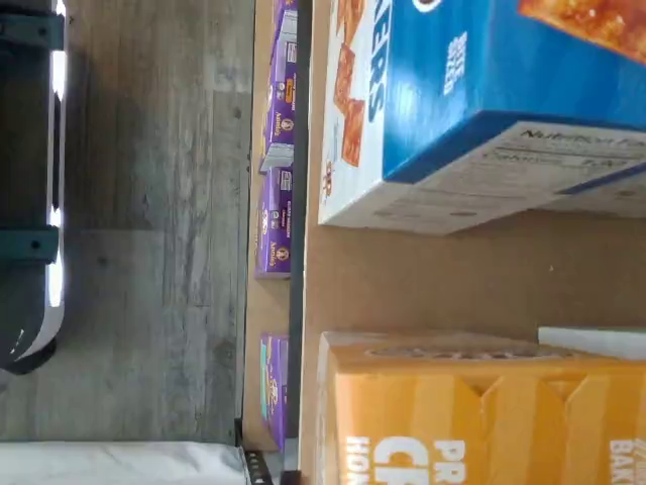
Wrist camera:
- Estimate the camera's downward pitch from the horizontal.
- approximately 78 degrees
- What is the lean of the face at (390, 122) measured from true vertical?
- approximately 0 degrees
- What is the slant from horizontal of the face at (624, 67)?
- approximately 8 degrees
